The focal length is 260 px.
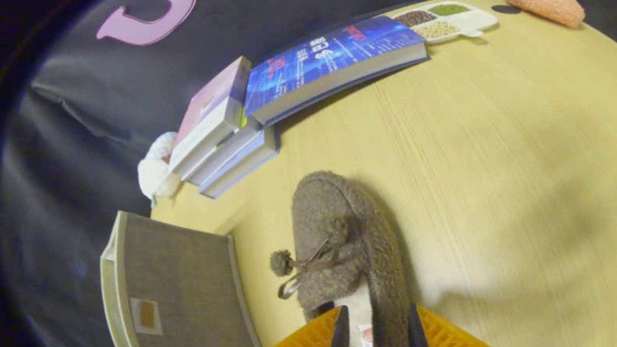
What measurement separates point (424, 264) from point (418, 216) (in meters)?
0.053

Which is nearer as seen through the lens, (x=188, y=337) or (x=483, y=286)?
(x=483, y=286)

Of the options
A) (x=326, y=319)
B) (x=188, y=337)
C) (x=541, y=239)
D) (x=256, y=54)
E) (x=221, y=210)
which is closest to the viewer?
(x=326, y=319)

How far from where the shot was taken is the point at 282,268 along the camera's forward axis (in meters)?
0.178

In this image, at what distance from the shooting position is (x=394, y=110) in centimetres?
28.9

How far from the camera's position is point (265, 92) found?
35.9 cm

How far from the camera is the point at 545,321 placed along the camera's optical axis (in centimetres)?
10.4

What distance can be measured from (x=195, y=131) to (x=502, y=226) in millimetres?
426

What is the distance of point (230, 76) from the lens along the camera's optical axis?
435 millimetres

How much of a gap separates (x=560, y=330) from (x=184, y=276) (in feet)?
1.246

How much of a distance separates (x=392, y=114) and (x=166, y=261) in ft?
1.050

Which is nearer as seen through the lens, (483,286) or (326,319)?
(326,319)

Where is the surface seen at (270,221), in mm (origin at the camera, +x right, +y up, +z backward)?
(-52, -70, -331)

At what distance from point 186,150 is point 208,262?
192mm

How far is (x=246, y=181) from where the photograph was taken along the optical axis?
396 mm

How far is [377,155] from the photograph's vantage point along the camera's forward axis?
0.903ft

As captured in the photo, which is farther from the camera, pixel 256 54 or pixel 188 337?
pixel 256 54

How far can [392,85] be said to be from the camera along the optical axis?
1.021ft

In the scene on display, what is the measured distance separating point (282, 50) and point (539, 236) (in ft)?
1.831

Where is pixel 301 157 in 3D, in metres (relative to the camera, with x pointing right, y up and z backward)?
(-0.010, 0.025, -0.344)

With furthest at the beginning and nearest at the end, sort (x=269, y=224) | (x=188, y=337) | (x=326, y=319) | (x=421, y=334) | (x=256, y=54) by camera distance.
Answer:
(x=256, y=54) → (x=269, y=224) → (x=188, y=337) → (x=326, y=319) → (x=421, y=334)

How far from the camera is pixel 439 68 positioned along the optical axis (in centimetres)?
27.9

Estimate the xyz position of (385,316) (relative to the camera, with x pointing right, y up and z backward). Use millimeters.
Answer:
(42, -99, -127)
